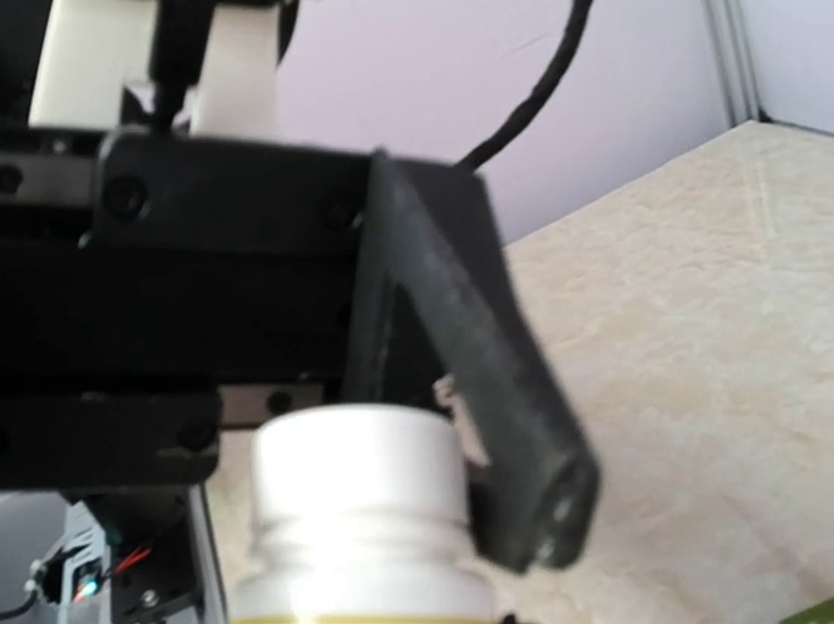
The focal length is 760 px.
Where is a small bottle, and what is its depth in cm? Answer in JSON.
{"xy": [363, 543], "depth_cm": 8.0}
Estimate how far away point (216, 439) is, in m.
0.142
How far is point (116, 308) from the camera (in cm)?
13.2
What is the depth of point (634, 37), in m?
0.808
